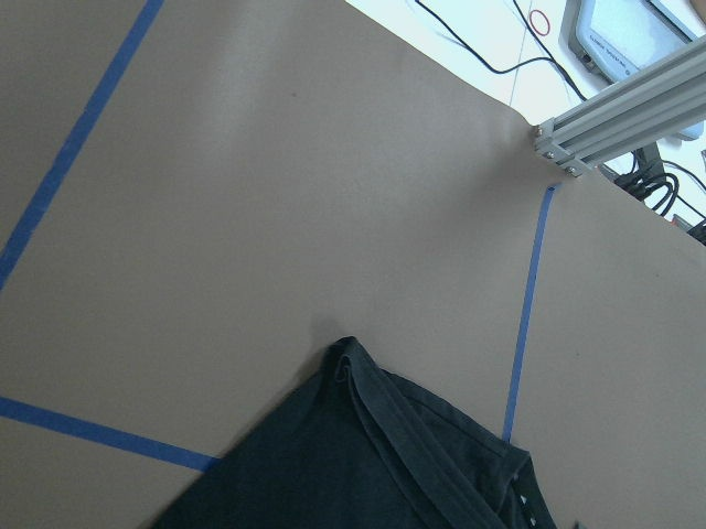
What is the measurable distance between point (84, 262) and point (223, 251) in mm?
89

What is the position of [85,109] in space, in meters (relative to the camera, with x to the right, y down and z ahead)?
(-0.180, -0.106, 0.343)

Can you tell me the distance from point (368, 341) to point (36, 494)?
23.5cm

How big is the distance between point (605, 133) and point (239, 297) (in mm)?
372

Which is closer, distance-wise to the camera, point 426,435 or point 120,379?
point 120,379

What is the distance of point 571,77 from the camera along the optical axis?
0.765 meters

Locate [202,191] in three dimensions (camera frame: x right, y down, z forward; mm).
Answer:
(-109, -55, 369)

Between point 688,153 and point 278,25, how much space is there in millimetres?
777

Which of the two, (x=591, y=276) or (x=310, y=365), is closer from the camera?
(x=310, y=365)

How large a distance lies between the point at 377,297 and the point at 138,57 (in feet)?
0.825

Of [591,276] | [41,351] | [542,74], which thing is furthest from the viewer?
[542,74]

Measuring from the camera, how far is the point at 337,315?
0.398 m

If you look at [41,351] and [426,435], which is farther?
[426,435]

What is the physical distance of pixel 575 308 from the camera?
1.707 ft

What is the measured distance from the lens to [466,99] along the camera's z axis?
508mm

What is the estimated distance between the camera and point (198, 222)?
0.363 metres

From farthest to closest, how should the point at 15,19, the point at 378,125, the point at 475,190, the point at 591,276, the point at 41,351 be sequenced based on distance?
the point at 591,276 → the point at 475,190 → the point at 378,125 → the point at 15,19 → the point at 41,351

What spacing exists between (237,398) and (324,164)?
7.69 inches

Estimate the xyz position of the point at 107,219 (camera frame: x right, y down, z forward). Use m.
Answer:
(-0.161, -0.031, 0.336)

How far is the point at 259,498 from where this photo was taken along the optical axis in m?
0.338

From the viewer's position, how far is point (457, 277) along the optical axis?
459mm

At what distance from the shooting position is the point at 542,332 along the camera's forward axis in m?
0.492

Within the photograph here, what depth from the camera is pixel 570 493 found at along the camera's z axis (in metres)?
0.462
